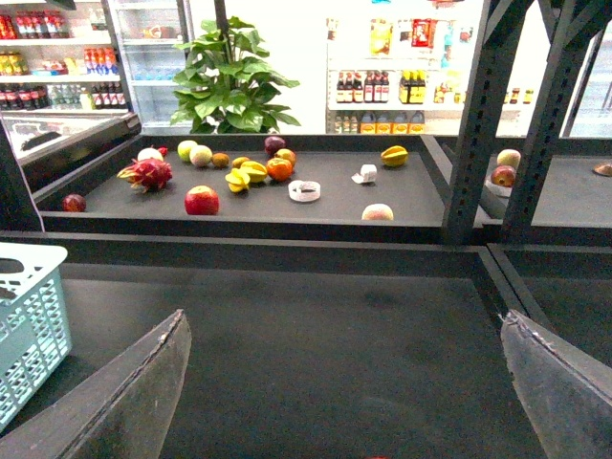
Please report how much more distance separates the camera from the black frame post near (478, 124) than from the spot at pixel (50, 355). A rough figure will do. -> 10 cm.
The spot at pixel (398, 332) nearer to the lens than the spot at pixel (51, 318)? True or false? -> False.
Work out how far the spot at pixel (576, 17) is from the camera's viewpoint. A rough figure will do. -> 60 cm.
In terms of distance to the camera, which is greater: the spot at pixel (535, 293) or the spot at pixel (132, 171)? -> The spot at pixel (132, 171).
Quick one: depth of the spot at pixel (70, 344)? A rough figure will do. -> 63 cm.
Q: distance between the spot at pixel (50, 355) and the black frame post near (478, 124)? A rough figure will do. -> 81 cm.
